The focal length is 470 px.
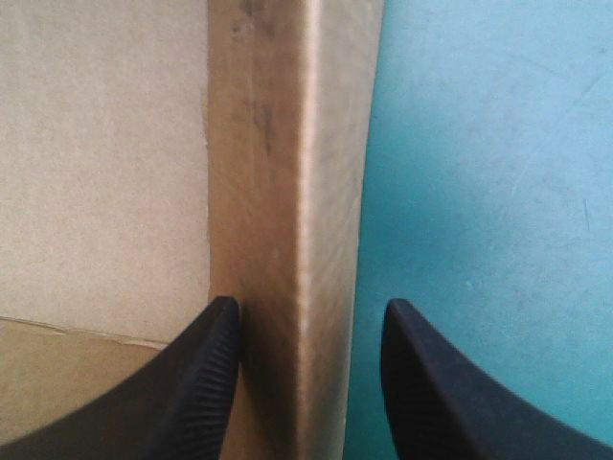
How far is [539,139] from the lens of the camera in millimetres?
167

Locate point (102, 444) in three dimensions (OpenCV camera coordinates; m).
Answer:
(-0.026, 0.030, 0.061)

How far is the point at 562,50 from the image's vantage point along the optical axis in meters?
0.16

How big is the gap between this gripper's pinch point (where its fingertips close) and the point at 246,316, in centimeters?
1.8

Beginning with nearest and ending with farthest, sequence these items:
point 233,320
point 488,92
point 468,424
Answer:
point 468,424 < point 233,320 < point 488,92

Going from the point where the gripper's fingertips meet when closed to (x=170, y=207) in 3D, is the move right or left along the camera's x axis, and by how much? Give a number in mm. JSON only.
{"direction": "left", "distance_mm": 57}

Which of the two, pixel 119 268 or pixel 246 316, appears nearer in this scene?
pixel 246 316

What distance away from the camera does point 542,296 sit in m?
0.18

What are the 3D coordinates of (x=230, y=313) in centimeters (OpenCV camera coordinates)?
(-1.7, 2.4, 10.9)

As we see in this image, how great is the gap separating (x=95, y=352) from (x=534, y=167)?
19.1cm

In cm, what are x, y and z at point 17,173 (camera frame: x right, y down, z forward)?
(-12.4, -1.5, 20.6)

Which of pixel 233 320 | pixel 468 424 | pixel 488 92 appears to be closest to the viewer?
pixel 468 424

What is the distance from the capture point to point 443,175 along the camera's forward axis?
17.5cm

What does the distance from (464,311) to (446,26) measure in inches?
4.13

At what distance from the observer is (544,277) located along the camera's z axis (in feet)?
0.57

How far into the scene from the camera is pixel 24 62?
19.6 cm

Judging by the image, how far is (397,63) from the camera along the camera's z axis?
171mm

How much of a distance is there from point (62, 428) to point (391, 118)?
0.14 meters

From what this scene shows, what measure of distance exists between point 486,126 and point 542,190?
0.03 meters

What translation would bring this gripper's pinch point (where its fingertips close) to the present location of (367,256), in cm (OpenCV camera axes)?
(2.3, -1.3, 6.3)

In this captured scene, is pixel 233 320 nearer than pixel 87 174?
Yes

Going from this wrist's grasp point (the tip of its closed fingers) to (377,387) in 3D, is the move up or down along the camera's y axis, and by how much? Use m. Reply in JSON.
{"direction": "down", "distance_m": 0.041}

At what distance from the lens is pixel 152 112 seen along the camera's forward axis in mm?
189

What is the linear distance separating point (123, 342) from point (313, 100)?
0.17m

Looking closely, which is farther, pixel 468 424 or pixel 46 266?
pixel 46 266

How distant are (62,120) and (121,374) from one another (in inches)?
4.20

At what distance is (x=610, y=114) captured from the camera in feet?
0.53
